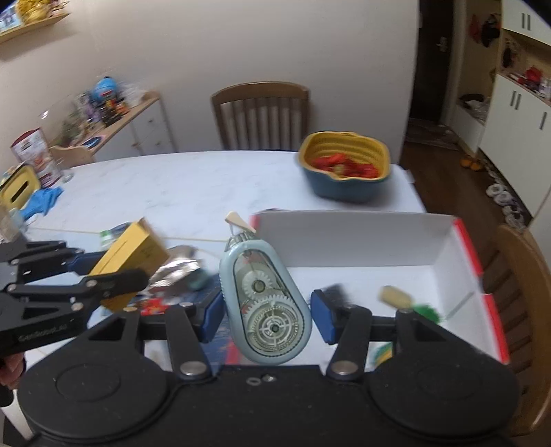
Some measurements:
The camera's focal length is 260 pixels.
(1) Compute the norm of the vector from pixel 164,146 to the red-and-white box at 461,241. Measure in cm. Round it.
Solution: Looks like 141 centimetres.
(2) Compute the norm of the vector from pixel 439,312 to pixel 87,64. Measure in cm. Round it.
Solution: Looks like 171 centimetres.
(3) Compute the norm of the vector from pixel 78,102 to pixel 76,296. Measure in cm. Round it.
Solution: Looks like 131 centimetres.
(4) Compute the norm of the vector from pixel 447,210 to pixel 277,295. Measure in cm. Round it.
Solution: Looks like 187 centimetres.
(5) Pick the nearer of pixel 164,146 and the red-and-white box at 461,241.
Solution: Closer: the red-and-white box at 461,241
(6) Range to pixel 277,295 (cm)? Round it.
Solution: It's about 12 centimetres away.
